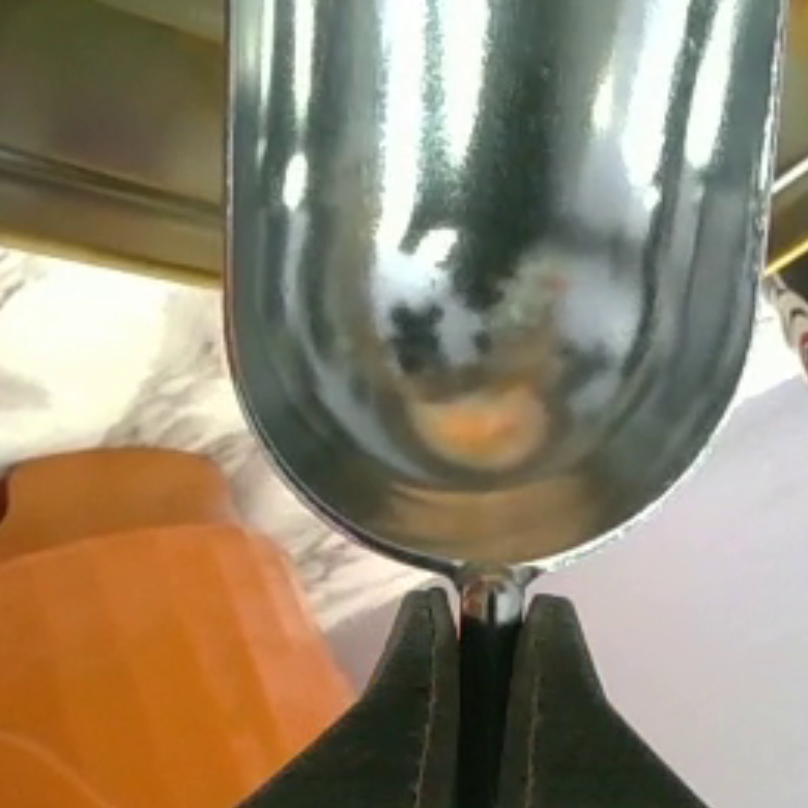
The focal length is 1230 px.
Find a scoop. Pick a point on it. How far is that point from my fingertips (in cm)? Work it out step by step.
Where the fingertips would meet: at (502, 622), depth ≈ 14.9 cm
Scoop: at (498, 116), depth ≈ 10.9 cm
Forward = object depth − fingertip depth = 10.9 − 14.9 = -4.0 cm
Right of the fingertips ≈ 0.1 cm
Down from the fingertips ≈ -5.0 cm
Straight-line distance = √(forward² + right² + down²) = √((-4.0)² + 0.1² + (-5.0)²) = 6.4 cm
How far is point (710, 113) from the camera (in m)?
0.112
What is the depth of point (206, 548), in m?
0.309
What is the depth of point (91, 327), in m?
0.256
